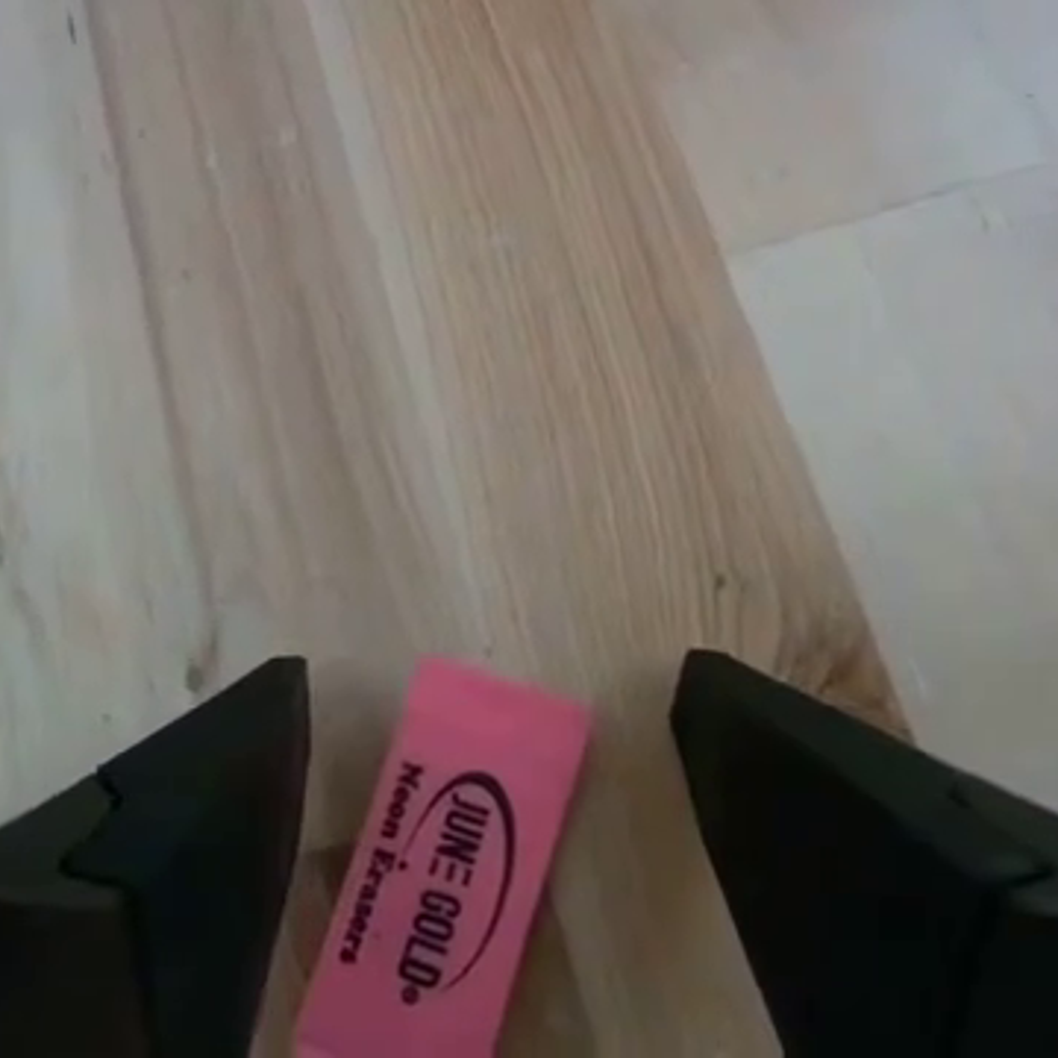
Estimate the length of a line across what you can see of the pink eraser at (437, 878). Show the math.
True size ≈ 1.9 cm
Edge pixels: (354, 853), (536, 909)
Apparent size = sqrt((536 - 354)^2 + (909 - 853)^2) = 190 px
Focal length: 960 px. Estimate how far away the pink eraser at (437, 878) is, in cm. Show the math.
Distance = focal length * true size / apparent size = 960 * 1.9 / 190 = 9.6 cm
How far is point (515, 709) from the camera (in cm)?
10.0
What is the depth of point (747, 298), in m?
0.11
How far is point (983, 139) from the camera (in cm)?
10.9
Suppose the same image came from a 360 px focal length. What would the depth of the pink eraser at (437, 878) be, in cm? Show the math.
Distance = focal length * true size / apparent size = 360 * 1.9 / 190 = 3.6 cm
